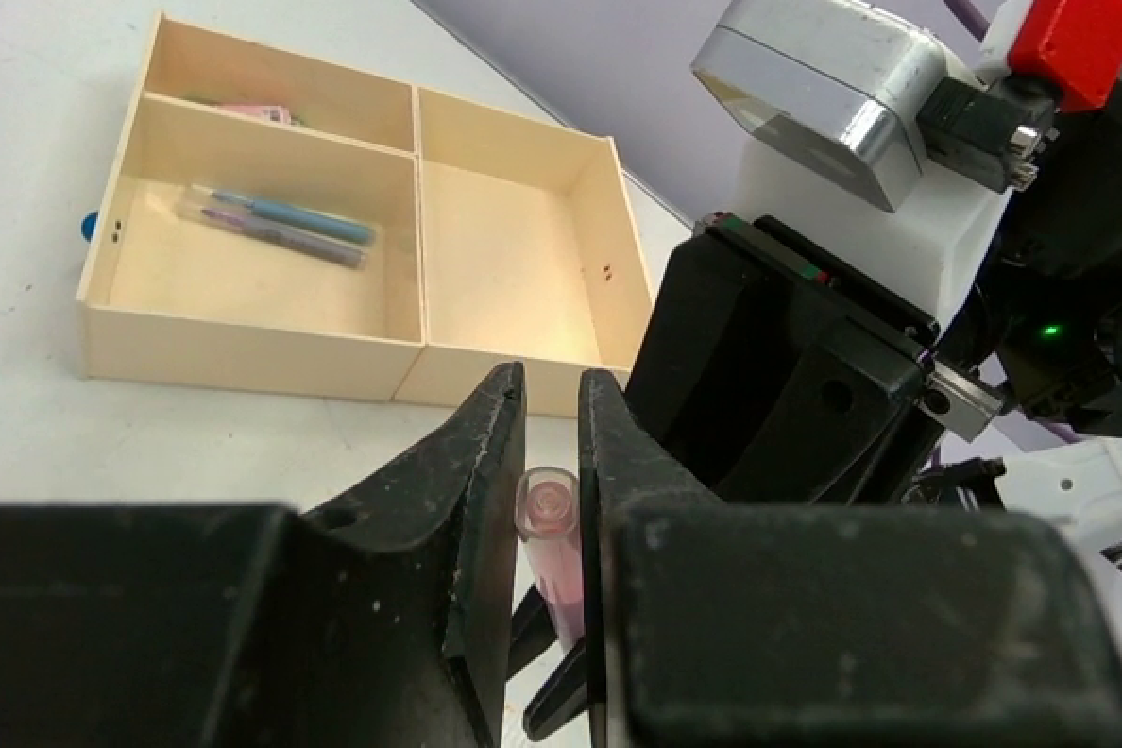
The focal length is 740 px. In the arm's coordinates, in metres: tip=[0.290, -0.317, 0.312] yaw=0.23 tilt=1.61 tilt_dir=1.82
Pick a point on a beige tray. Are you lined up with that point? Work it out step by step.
Beige tray: at (255, 348)
Spot straight below the gripper: (284, 705)
Error right in the picture ≈ -0.064 m
Error up in the picture ≈ 0.151 m
Picture right, in the arm's axes = (cos(yaw), sin(yaw)) = (cos(0.23), sin(0.23)) = (0.974, 0.228)
Picture up, in the arm's axes = (-sin(yaw), cos(yaw)) = (-0.228, 0.974)
Move = error right × picture right + error up × picture up = -0.064 × (0.974, 0.228) + 0.151 × (-0.228, 0.974) = (-0.097, 0.132) m
Goal = tip + move = (0.290, -0.317) + (-0.097, 0.132) = (0.193, -0.185) m
Length of the move = √((-0.097)² + 0.132²) = 0.164 m
Lined up (within 0.02 m)? 0.164 ≥ 0.02, so no
